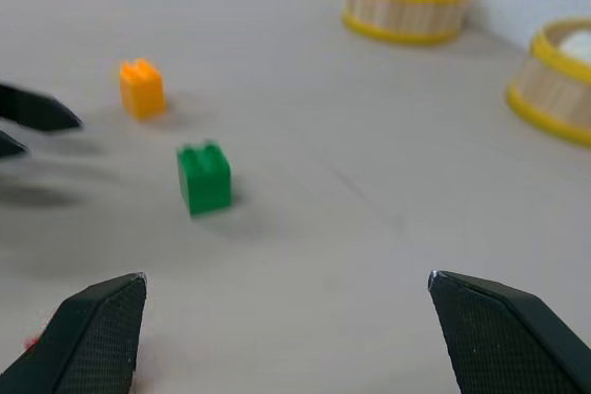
If the photo is trimmed a little at a time from the bottom, which of the orange-yellow cube near (143,100) or the green brick near (204,168) gets cut off first?
The green brick
If the picture were flipped upside down, would the orange-yellow cube near (143,100) be below the green brick near (204,168)?
Yes
